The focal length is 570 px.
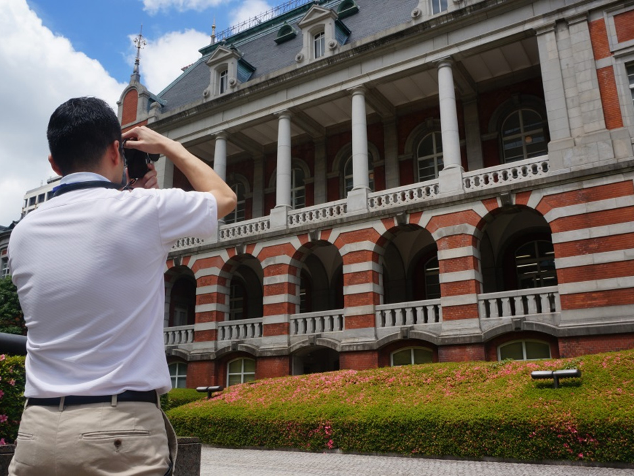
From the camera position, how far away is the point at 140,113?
3144 centimetres

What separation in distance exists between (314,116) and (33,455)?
26654mm

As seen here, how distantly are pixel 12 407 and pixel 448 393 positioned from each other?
10.3 meters

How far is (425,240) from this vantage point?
84.0 feet

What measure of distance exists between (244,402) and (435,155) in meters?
14.5

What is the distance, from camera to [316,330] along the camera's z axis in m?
22.4

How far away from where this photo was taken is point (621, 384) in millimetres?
12237

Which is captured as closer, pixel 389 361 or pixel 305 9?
pixel 389 361

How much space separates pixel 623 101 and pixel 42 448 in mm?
20197

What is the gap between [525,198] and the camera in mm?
19167

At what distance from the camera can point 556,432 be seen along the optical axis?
10.9 metres

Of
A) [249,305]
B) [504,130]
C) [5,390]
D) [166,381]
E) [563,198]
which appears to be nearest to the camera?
[166,381]

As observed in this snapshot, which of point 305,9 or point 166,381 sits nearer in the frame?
point 166,381

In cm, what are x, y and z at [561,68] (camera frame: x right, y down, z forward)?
(832, -578, 1944)

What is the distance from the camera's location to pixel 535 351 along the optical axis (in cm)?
1825

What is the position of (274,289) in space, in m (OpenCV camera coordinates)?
(-1.79, 2.17, 23.91)

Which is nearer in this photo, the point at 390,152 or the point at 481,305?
the point at 481,305

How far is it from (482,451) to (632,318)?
304 inches

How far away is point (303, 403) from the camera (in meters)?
15.1

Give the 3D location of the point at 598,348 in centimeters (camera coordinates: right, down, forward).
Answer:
(818, 321, 1661)

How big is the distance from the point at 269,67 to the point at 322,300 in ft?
40.9

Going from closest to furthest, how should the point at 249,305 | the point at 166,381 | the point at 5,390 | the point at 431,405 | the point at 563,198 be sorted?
the point at 166,381 < the point at 5,390 < the point at 431,405 < the point at 563,198 < the point at 249,305

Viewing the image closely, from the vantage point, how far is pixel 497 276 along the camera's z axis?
77.9ft
